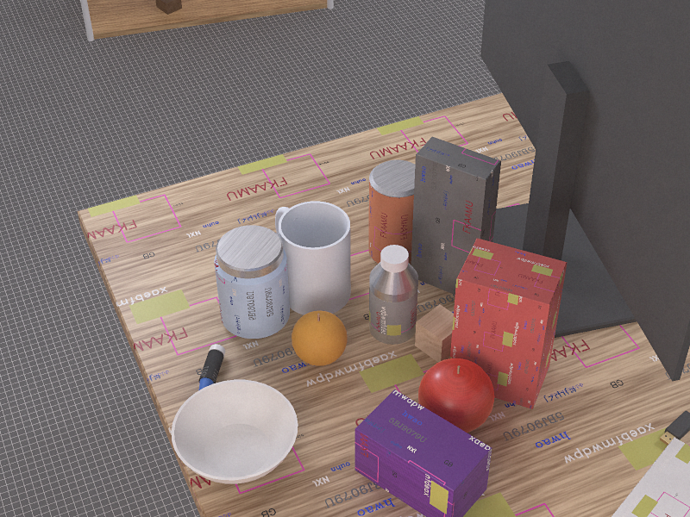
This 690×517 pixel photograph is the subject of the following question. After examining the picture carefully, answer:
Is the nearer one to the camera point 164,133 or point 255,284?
point 255,284

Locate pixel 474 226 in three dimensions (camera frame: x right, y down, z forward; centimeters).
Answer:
(14.3, -3.6, 128.7)

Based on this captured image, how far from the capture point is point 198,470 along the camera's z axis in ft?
3.84

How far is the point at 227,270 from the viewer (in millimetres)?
1260

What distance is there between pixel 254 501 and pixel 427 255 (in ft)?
1.19

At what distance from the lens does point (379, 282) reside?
1.27m

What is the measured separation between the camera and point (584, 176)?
49.27 inches

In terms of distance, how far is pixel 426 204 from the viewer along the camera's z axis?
51.45 inches

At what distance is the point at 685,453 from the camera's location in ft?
3.67

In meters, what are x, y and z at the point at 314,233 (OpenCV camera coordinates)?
(-0.036, -0.030, 1.366)

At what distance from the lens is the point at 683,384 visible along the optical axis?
1.27m

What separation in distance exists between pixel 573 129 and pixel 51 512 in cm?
111.9

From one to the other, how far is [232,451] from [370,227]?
1.087 ft

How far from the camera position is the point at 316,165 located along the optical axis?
61.08 inches

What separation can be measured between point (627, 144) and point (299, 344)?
406mm

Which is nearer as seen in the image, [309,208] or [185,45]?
[309,208]

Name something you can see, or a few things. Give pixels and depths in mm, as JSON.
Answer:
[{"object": "box", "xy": [451, 209], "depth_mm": 1291}, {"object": "plug", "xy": [677, 428], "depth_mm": 1218}]

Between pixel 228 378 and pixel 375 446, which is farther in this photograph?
pixel 228 378
